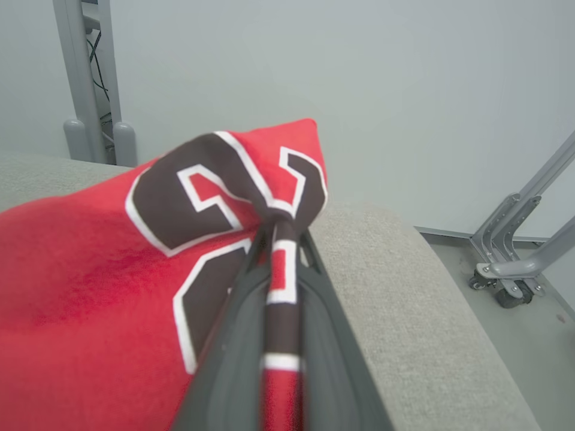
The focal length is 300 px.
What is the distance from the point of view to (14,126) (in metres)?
0.521

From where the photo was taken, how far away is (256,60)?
512 millimetres

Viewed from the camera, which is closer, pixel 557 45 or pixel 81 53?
pixel 81 53

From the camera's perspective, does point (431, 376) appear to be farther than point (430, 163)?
No

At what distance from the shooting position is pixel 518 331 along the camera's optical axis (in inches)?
26.68

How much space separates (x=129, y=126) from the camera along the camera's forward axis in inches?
22.08

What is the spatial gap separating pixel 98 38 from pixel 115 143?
0.580 feet

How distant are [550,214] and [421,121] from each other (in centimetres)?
55.2

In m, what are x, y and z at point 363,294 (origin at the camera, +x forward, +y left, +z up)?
(0.223, -0.059, -0.061)

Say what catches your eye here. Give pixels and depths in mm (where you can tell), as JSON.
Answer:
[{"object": "large black number", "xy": [190, 197]}, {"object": "floor", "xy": [532, 334], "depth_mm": 677}]

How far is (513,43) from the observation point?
20.68 inches

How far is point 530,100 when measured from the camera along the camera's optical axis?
598mm

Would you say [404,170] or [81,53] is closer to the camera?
[81,53]

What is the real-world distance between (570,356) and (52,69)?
124.7cm

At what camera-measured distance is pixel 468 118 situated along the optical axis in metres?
0.610

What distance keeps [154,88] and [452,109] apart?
1.895ft

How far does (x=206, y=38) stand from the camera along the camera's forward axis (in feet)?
1.596

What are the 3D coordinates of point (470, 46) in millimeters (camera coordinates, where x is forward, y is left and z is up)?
(526, -327, 303)
